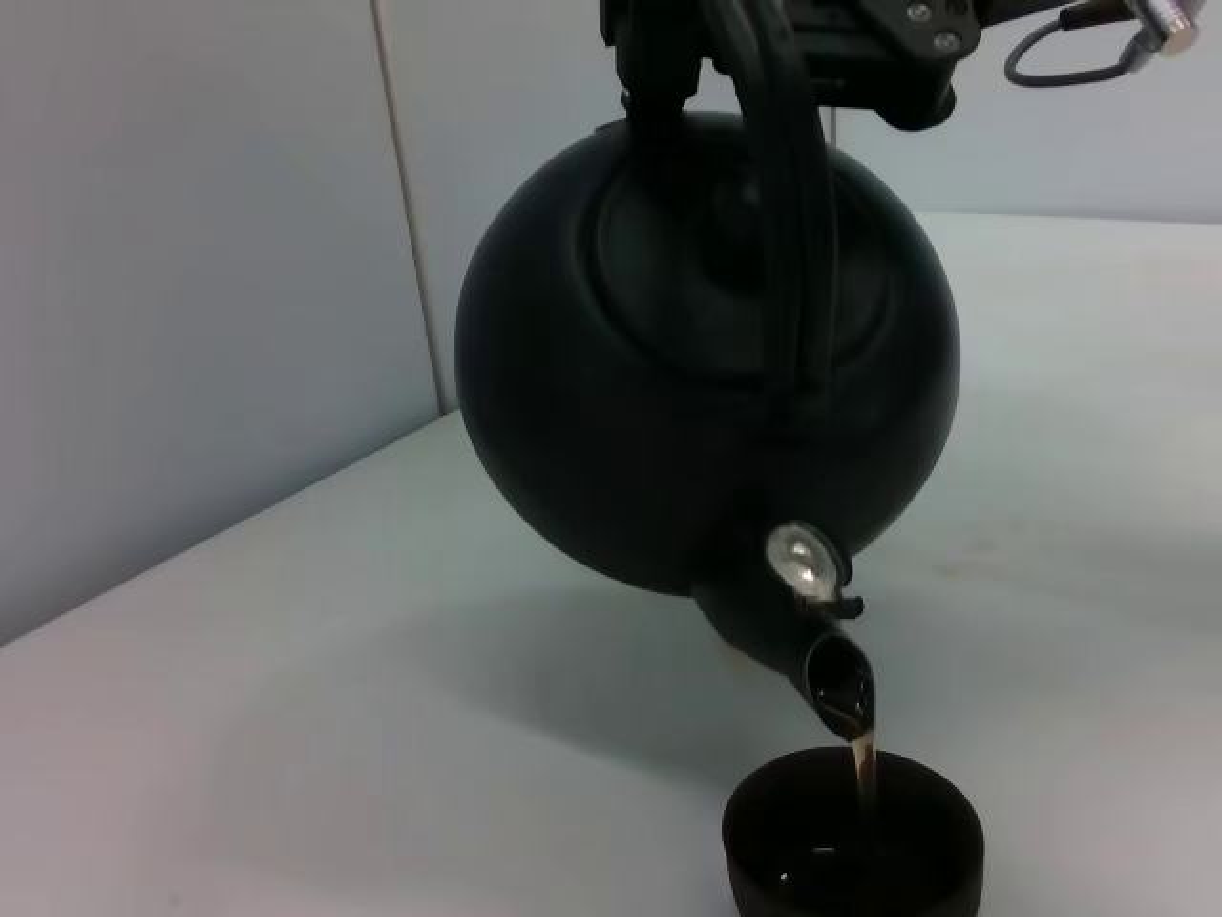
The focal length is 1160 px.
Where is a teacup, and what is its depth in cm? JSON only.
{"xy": [850, 853], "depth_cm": 26.1}
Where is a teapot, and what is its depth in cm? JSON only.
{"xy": [650, 404], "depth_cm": 22.8}
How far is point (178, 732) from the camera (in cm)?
33.7
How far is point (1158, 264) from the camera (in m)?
0.631
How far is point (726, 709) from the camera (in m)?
0.319
